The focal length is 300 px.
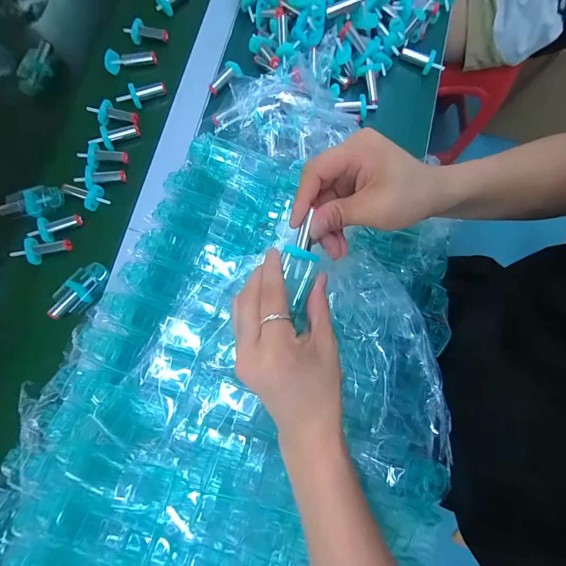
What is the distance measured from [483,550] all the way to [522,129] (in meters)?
1.41

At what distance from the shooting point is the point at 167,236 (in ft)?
1.08

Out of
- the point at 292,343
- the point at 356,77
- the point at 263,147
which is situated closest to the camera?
the point at 292,343

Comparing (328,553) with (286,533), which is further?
(286,533)

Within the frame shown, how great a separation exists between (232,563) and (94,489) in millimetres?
137

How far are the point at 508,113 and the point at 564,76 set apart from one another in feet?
0.53

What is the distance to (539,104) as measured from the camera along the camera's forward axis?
1.04 m

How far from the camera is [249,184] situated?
0.35 metres

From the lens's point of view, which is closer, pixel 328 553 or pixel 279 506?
pixel 328 553

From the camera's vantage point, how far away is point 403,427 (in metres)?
0.31

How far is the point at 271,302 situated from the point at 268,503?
7.78 inches

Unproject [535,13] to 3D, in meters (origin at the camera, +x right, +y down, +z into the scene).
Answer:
(0.511, -0.545, 0.608)

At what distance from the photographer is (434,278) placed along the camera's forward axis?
34.6 centimetres

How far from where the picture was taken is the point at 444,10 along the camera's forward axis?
0.43m

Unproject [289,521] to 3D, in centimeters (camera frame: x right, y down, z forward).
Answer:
(0.6, 21.7, 27.4)

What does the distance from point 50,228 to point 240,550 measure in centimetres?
39.2

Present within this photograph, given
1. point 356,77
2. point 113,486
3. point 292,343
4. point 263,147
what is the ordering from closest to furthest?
1. point 292,343
2. point 113,486
3. point 263,147
4. point 356,77

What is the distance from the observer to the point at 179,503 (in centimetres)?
26.8

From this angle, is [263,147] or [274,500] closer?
[274,500]

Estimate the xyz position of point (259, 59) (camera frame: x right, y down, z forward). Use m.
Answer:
(-0.031, -0.299, 0.402)

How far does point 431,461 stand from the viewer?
0.998 feet

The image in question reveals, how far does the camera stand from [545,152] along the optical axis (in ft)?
0.95

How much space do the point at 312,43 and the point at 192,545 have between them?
1.857 feet
